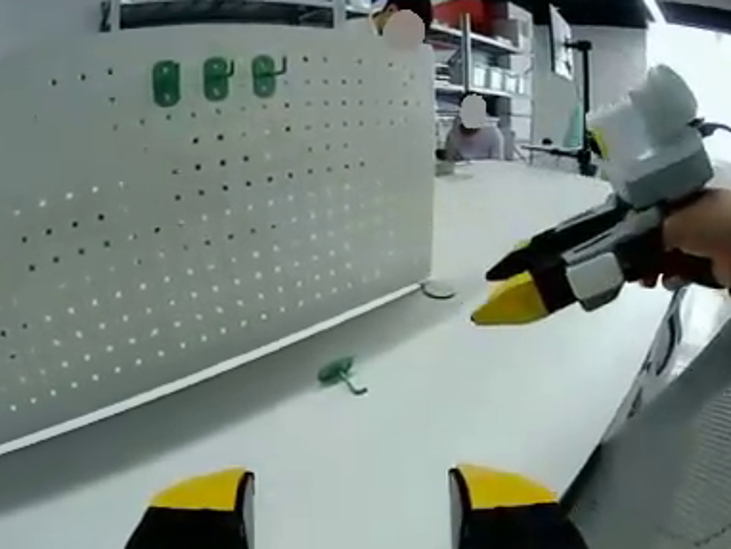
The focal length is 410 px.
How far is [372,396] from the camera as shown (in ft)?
1.310

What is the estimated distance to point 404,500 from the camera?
0.281 meters

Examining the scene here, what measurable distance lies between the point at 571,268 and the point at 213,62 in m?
0.346

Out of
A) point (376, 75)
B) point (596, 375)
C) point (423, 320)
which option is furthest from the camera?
point (423, 320)

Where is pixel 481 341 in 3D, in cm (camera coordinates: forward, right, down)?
(48.7, 14.5, 8.3)

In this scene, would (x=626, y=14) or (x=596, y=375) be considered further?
(x=626, y=14)

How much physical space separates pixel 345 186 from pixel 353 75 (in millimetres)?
135

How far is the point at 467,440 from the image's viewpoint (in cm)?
33.8

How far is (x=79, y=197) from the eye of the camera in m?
0.283

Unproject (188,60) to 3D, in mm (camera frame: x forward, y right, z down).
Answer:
(309, -160, -199)

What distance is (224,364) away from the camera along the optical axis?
0.437 metres

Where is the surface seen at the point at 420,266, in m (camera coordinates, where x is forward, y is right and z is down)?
(0.624, 0.084, -0.012)

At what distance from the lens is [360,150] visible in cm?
47.8

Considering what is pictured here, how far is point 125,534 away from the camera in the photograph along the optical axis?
0.226m

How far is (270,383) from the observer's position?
1.374ft

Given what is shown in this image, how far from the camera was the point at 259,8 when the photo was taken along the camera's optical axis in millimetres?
2299

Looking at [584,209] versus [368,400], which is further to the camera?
[584,209]

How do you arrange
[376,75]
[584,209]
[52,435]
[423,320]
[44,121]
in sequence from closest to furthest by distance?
[44,121] → [52,435] → [376,75] → [423,320] → [584,209]

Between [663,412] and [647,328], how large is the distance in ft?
0.961

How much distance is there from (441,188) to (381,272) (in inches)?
33.92

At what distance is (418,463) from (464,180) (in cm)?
130.3

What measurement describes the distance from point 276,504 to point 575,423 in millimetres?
287

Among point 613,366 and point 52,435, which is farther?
point 613,366
